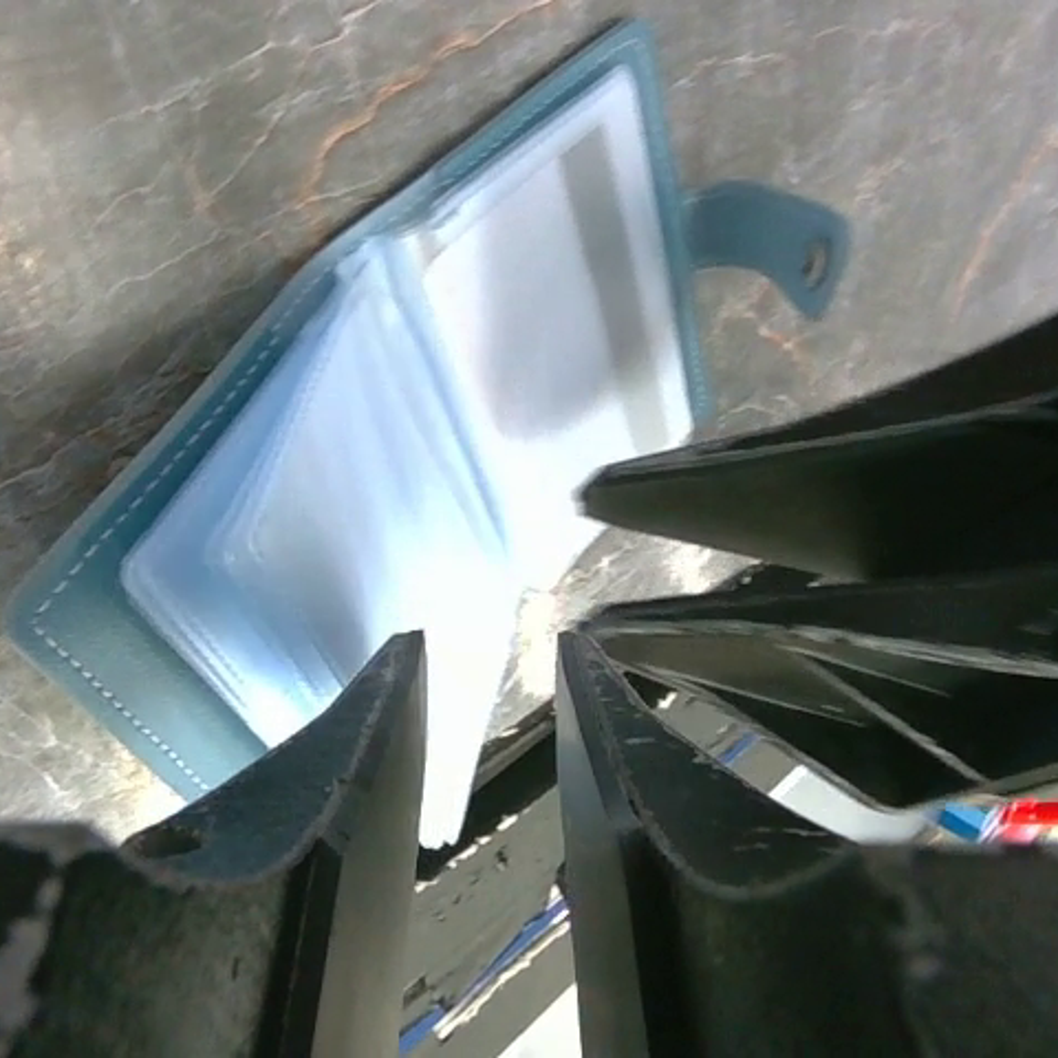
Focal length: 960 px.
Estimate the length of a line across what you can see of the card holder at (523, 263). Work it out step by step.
Real span ≈ 16.9 cm
Edges: (170, 781), (699, 192)
Span in pixels = √((699 - 170)² + (781 - 192)²) = 792 px
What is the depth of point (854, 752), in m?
0.192
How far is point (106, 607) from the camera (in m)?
0.151
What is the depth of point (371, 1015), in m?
0.078
